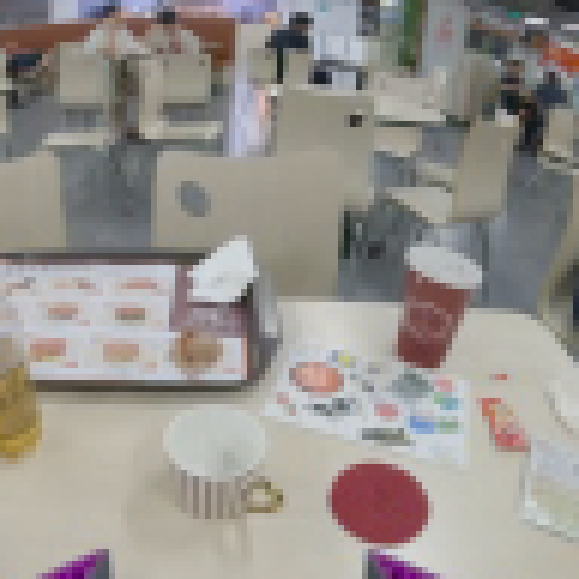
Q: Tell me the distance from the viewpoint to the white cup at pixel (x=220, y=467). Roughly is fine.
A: Roughly 40 centimeters.
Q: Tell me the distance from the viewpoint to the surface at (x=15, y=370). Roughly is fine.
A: Roughly 38 centimeters.
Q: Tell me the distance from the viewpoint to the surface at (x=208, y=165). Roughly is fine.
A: Roughly 88 centimeters.
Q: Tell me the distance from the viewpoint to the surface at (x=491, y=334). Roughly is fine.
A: Roughly 70 centimeters.
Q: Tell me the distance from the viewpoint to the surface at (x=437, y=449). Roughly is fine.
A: Roughly 49 centimeters.
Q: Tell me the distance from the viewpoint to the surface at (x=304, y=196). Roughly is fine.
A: Roughly 94 centimeters.
